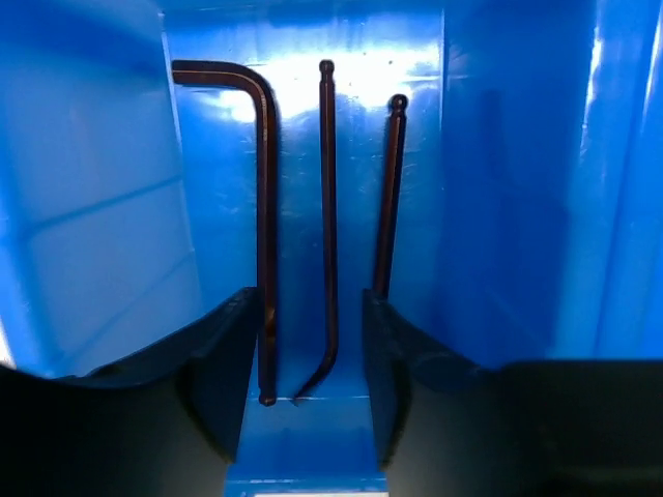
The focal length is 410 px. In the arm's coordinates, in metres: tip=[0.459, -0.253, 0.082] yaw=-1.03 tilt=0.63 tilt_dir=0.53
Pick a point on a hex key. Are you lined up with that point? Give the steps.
Hex key: pixel (197, 72)
Spot straight below the gripper: (312, 254)
Gap right in the image ≈ -0.053 m
Gap up in the image ≈ 0.087 m
Image right, in the arm's axes = (cos(yaw), sin(yaw)) = (cos(-1.03), sin(-1.03)) = (0.515, -0.857)
Image up, in the arm's axes = (-sin(yaw), cos(yaw)) = (0.857, 0.515)
Move = gap right * image right + gap up * image up = -0.053 * (0.515, -0.857) + 0.087 * (0.857, 0.515) = (0.047, 0.090) m
New position = tip + move = (0.459, -0.253) + (0.047, 0.090) = (0.506, -0.163) m
Distance to move = sqrt(0.047^2 + 0.090^2) = 0.102 m
Lined up (within 0.02 m)? 0.102 >= 0.02, so no
